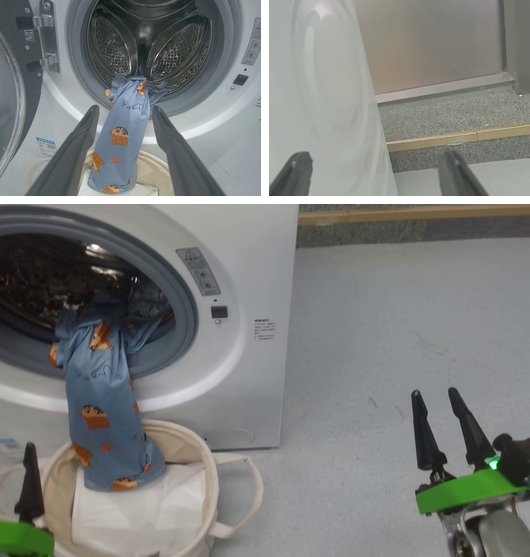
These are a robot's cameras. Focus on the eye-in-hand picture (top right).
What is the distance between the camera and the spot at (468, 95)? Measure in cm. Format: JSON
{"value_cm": 120.5}
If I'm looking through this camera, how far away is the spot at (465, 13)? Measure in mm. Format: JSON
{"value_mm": 1189}
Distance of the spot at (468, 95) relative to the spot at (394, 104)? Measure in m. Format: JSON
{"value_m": 0.286}
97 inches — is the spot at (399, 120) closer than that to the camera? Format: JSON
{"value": true}
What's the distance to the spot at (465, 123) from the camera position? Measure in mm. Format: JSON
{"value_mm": 1061}
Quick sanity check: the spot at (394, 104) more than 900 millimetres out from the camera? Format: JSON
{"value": true}
